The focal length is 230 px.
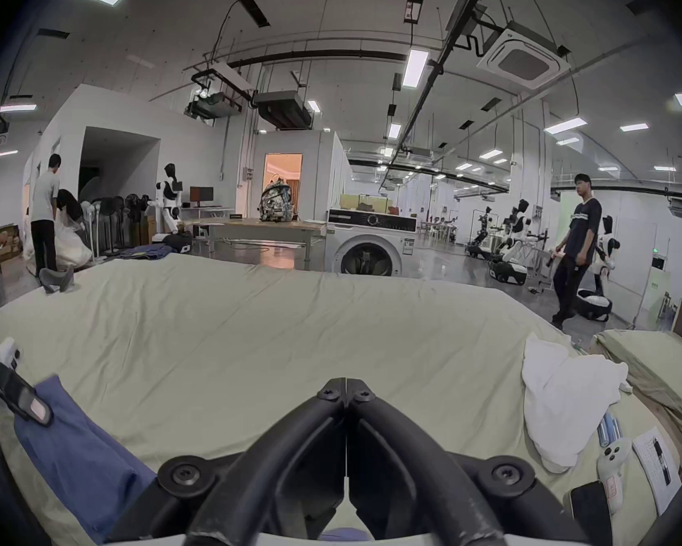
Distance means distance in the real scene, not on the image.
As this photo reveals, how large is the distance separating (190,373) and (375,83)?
27.523 feet

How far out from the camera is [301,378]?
1.203ft

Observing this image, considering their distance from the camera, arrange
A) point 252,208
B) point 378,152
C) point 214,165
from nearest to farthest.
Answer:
1. point 214,165
2. point 252,208
3. point 378,152

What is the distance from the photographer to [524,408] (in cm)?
26.8

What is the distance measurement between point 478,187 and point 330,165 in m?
5.00

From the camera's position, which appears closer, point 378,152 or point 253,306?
point 253,306

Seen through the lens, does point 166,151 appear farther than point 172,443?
Yes

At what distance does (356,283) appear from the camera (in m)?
0.88

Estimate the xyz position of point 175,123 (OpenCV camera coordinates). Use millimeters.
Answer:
(-3838, -3478, 3717)

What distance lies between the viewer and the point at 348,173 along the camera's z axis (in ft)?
25.71

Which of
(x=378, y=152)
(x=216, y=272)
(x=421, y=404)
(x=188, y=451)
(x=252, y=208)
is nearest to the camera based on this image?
(x=188, y=451)

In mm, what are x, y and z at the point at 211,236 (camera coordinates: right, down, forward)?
(-966, -272, 1543)

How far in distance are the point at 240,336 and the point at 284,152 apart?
6.77 m

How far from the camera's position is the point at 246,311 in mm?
577

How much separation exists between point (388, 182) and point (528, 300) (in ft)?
19.73

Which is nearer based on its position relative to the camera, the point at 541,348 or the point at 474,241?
the point at 541,348

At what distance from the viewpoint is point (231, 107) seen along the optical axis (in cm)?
447.2

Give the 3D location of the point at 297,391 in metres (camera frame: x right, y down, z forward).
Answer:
(-0.070, 0.190, 0.336)

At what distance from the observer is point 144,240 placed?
359.4 cm

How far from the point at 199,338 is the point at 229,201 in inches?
246.41

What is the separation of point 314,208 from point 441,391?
640.2 centimetres

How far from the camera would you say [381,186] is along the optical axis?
24.424 feet

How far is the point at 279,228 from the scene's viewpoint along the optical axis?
136.8cm
